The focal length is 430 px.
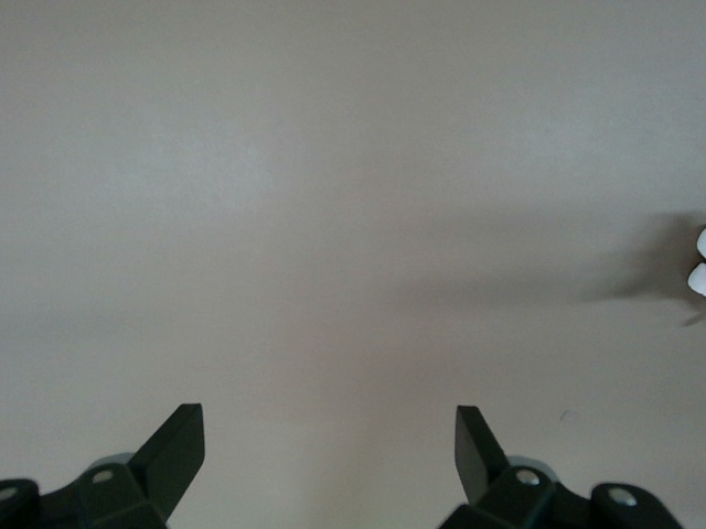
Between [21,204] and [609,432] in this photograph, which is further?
[609,432]

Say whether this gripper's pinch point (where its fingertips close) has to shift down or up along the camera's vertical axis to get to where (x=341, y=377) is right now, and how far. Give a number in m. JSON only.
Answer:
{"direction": "down", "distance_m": 0.091}

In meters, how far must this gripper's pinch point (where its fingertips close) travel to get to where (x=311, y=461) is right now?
0.517

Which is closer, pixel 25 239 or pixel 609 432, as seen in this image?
pixel 25 239

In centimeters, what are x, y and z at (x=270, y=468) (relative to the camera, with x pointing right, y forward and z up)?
(-12.7, 63.0, -29.6)

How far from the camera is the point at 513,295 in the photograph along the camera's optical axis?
58.3cm

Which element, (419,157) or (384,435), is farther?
(384,435)

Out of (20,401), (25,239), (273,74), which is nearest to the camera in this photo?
(273,74)

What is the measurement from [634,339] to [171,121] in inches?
27.21

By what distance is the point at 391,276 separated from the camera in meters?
0.577

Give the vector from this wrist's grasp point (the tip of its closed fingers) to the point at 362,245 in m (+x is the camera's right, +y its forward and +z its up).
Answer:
(0.018, 0.405, 0.094)

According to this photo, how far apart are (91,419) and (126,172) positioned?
1.179 feet

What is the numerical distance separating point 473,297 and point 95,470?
1.730 feet

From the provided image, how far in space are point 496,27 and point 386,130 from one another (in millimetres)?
183

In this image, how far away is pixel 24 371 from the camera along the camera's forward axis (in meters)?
0.598

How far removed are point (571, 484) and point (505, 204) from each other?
43.5cm

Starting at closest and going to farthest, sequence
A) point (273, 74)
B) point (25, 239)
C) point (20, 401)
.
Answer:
point (273, 74) < point (25, 239) < point (20, 401)

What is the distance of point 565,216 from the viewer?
56.4cm

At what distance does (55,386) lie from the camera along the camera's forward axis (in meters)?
0.603

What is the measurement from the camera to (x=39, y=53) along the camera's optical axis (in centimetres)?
52.3

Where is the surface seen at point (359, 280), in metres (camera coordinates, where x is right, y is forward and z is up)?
(0.004, 0.578, -0.015)

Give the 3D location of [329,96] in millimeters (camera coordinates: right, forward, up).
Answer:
(-34, 535, 217)

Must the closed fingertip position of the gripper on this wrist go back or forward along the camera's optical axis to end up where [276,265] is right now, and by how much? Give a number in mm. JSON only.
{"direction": "forward", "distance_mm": 409}

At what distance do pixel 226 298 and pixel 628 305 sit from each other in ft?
1.814

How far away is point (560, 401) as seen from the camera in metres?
0.613

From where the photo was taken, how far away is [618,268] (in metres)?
0.578

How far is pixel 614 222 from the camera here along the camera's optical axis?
0.566 m
